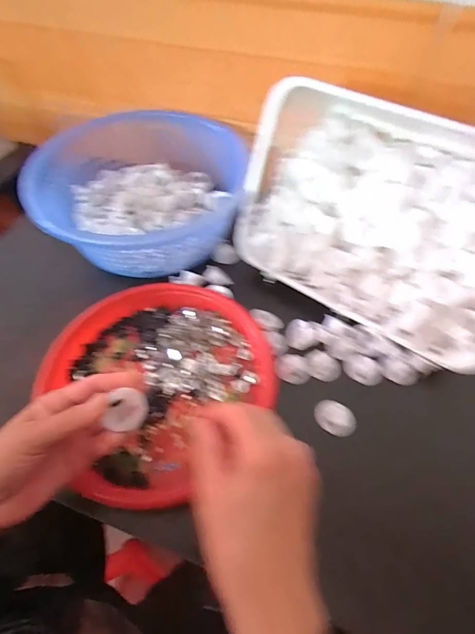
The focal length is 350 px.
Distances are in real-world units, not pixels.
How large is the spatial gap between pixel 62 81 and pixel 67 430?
1.917 ft

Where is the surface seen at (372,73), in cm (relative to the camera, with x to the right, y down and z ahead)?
(16.7, -30.0, 42.9)

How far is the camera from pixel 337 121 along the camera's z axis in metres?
0.418

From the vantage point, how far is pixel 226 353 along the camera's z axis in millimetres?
402

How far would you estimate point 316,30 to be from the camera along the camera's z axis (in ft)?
1.256

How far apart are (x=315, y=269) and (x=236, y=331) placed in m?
0.119

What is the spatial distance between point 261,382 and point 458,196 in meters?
0.285

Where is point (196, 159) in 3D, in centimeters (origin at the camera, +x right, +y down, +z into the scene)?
(-6.6, -25.1, 55.2)

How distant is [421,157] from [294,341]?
0.246m

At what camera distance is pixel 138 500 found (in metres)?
0.301

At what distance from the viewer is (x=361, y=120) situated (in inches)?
16.54

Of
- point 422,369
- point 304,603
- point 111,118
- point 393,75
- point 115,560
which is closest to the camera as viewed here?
point 304,603

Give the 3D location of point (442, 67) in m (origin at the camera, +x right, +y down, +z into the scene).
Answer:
(0.240, -0.292, 0.407)

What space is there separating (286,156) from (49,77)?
0.427m

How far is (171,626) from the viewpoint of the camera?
441mm

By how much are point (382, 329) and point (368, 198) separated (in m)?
0.150

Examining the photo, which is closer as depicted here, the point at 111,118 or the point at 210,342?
the point at 210,342

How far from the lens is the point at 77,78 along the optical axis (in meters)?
0.556

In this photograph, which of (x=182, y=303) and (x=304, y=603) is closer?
(x=304, y=603)

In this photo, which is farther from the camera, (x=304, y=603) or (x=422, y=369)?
(x=422, y=369)

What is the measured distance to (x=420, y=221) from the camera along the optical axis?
1.226ft

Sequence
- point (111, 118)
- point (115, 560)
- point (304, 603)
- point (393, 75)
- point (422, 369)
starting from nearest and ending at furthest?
point (304, 603) < point (422, 369) < point (393, 75) < point (111, 118) < point (115, 560)

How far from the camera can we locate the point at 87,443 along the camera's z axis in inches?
11.38
